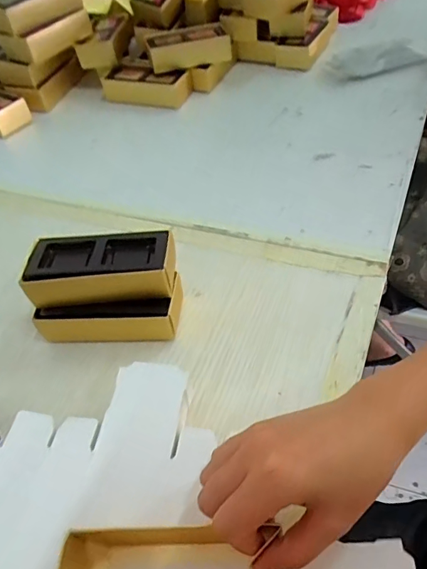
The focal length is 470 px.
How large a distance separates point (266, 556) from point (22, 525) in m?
0.157

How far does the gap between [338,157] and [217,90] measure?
0.837 ft

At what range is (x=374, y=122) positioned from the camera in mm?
639

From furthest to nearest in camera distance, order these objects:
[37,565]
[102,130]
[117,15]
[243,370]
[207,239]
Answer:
[117,15], [102,130], [207,239], [243,370], [37,565]

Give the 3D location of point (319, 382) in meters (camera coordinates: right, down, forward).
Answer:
(0.085, 0.079, 0.360)

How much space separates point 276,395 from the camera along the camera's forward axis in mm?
355

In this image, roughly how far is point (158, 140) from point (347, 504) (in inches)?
23.52

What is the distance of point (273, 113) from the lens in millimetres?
702

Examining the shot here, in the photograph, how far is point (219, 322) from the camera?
42.4 cm

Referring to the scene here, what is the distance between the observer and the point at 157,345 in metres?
0.410

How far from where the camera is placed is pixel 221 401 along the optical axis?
0.363 meters

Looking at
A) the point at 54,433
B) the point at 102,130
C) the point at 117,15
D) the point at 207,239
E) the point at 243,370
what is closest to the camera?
the point at 54,433

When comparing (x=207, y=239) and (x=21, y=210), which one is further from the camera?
(x=21, y=210)

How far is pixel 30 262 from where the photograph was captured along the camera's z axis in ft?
1.310

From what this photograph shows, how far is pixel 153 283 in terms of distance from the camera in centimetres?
38.6

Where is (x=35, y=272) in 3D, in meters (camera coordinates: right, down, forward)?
(-0.139, -0.007, 0.390)

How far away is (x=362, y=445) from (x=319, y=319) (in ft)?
0.646

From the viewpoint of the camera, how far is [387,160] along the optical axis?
56.6cm

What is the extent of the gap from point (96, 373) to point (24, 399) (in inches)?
2.34

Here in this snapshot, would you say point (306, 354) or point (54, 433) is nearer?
point (54, 433)

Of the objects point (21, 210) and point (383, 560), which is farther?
point (21, 210)

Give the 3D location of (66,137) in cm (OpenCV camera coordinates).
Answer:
(-20.0, -19.9, 71.6)

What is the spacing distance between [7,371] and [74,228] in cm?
18.5
